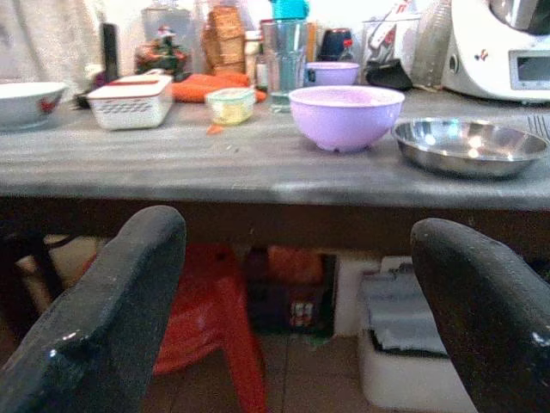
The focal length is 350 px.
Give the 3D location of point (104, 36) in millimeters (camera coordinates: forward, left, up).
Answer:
(569, 286, 277)

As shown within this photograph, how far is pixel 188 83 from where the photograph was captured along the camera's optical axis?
0.693 meters

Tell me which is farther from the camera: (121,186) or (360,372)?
(360,372)

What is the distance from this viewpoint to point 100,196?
0.351 metres

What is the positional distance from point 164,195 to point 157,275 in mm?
281

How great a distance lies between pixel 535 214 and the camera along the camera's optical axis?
319 millimetres

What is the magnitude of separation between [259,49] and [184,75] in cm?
17.8

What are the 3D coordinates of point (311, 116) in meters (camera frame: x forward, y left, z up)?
(0.384, -0.035, 0.098)

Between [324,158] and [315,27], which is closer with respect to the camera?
[324,158]

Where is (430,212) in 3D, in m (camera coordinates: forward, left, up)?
(0.326, -0.140, -0.005)

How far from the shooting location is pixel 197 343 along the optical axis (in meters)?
0.558

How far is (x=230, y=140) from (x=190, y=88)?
281 mm

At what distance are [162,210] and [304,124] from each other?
12.79 inches

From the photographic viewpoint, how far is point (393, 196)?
0.322 metres

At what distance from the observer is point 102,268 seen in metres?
0.067

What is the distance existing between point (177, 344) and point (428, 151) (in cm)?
45.0

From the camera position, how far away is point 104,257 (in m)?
0.070

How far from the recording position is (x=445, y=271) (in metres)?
0.084

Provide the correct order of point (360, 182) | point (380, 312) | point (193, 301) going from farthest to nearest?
1. point (380, 312)
2. point (193, 301)
3. point (360, 182)

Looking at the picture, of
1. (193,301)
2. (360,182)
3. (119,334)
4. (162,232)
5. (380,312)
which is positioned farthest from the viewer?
(380,312)

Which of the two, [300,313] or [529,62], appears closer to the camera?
[529,62]

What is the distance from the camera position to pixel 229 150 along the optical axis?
43.1 cm

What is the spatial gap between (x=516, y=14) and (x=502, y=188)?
20.20 inches
